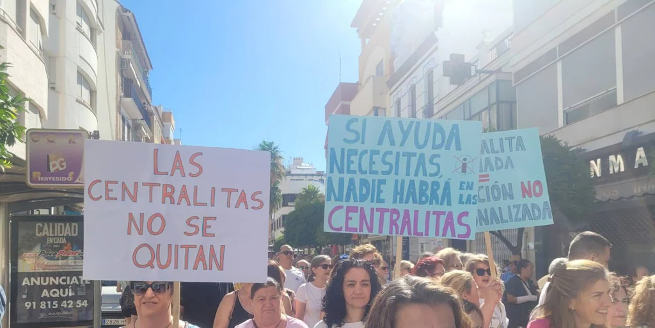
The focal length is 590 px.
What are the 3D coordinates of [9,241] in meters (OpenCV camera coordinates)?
(-3.94, 0.95, 7.30)

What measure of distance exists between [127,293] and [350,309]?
166 centimetres

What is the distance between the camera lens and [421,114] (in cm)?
2884

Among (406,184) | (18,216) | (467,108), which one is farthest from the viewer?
(467,108)

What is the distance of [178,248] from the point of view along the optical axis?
3.65 meters

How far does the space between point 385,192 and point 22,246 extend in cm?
496

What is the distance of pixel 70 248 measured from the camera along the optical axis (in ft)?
24.9

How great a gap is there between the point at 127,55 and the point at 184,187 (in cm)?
3153

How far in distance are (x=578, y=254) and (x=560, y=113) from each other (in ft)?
43.7

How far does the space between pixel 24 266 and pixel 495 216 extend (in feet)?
18.7

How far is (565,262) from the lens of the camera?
3430 mm

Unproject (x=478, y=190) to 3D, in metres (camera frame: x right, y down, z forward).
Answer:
(1.43, 0.25, 5.62)

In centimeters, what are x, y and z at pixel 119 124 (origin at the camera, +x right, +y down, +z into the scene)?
(-1117, -212, 3178)

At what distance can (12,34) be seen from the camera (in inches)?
547

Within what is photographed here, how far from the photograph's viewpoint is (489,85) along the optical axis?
20.7 metres

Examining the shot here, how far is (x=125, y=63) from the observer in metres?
32.7

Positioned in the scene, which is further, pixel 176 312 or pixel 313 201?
pixel 313 201

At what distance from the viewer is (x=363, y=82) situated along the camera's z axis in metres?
45.3

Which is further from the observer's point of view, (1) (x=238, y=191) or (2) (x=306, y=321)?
(2) (x=306, y=321)

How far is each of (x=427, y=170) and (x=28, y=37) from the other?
46.2 feet

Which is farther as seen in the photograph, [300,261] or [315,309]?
[300,261]

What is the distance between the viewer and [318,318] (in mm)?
5547

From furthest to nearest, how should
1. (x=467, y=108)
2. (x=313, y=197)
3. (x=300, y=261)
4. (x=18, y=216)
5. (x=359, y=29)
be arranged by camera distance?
1. (x=313, y=197)
2. (x=359, y=29)
3. (x=467, y=108)
4. (x=300, y=261)
5. (x=18, y=216)
